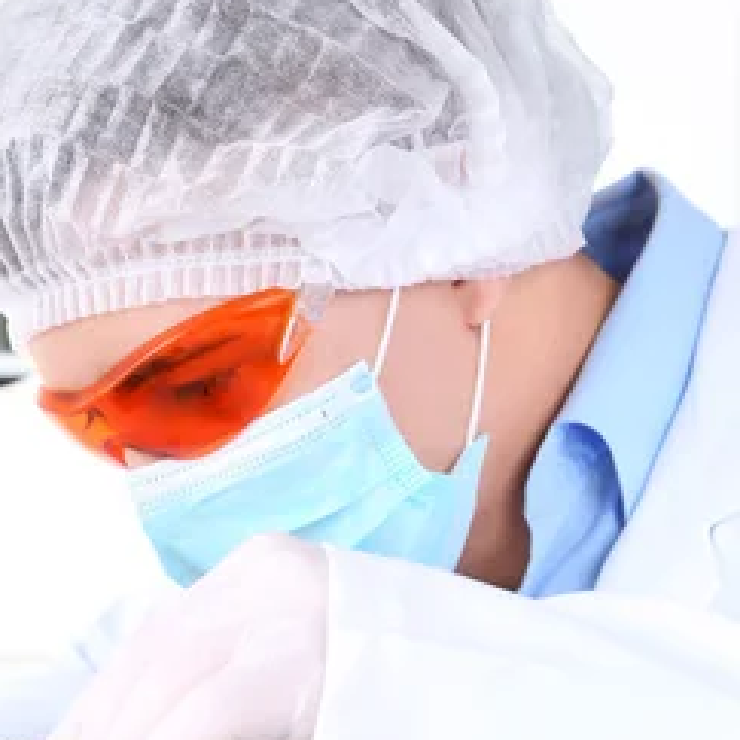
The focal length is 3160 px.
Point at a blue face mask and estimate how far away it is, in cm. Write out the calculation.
Pixel: (315, 482)
Edge pixels: (138, 507), (482, 461)
Size in the image = sqrt((482 - 138)^2 + (507 - 461)^2) = 347 px
Real size ≈ 13.2 cm
Depth = focal length * real size / size in the image = 3160 * 13.2 / 347 = 120.2 cm
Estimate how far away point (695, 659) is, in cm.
91.9
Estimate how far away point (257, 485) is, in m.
1.197
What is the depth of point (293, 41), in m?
1.127
